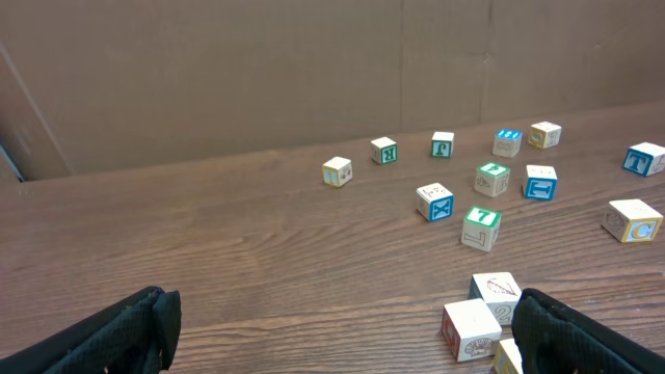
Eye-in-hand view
1. Compare the depth of pixel 48,113 and pixel 485,260; which is closer to the camera?
pixel 485,260
2. Say which is more distant from the camera: pixel 141,353 or pixel 212,198.
pixel 212,198
3. how far is it pixel 169,24 to pixel 78,28
Roughly is fine.
14cm
4. How far off is pixel 141,353 from pixel 212,198? Roughly is fine.
44cm
5. What is the true 3D distance from pixel 485,260 to pixel 379,15? Roughly is fine.
40cm
